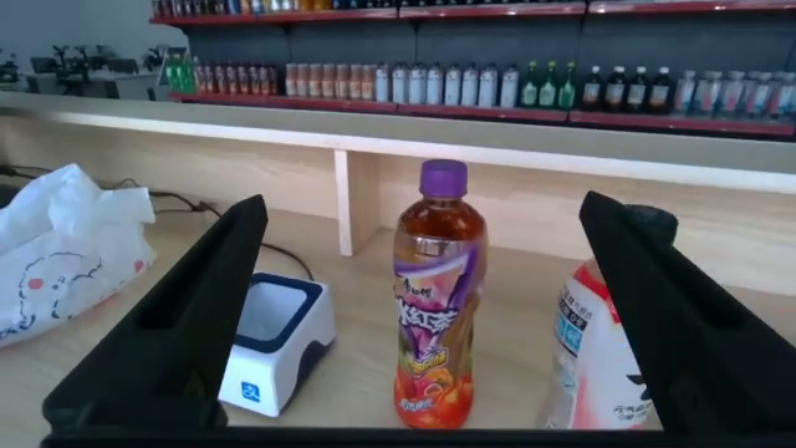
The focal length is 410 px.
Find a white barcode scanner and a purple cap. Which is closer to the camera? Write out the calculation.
White barcode scanner: at (275, 342), depth ≈ 34.2 cm
Purple cap: at (443, 179), depth ≈ 23.4 cm
Depths: 23.4 < 34.2
Answer: purple cap
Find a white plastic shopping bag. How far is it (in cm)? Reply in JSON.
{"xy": [62, 254], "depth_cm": 44.6}
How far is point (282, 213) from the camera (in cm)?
71.7
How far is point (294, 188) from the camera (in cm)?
70.3
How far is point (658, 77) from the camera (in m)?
1.65
